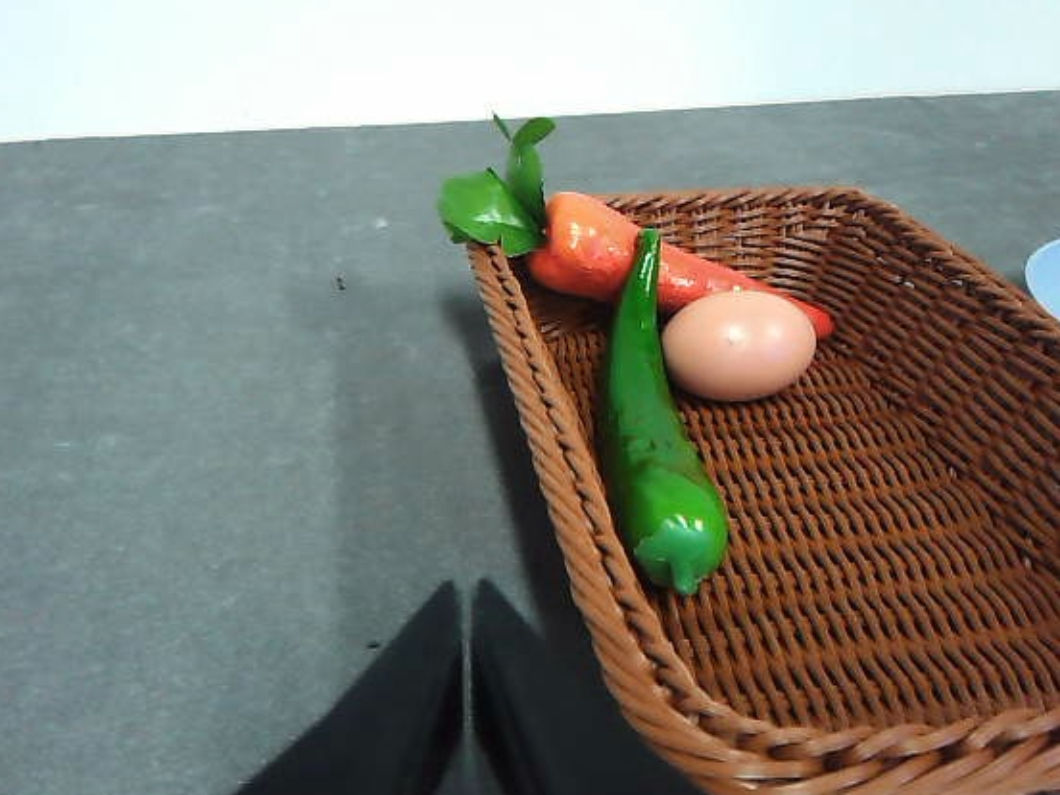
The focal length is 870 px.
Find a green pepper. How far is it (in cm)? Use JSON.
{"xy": [669, 509], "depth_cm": 25.1}
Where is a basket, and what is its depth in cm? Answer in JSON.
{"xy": [868, 661], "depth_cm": 25.2}
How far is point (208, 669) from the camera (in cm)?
26.3
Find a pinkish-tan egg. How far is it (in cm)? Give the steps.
Position in the image: (736, 344)
Endpoints: (663, 345), (815, 345)
Span in the image = 815 - 663 = 152 px
True span: about 5.8 cm
Distance from the camera = focal length * true span / span in the image = 870 * 5.8 / 152 = 33.2 cm
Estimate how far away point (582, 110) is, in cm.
76.6
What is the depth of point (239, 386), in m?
0.39
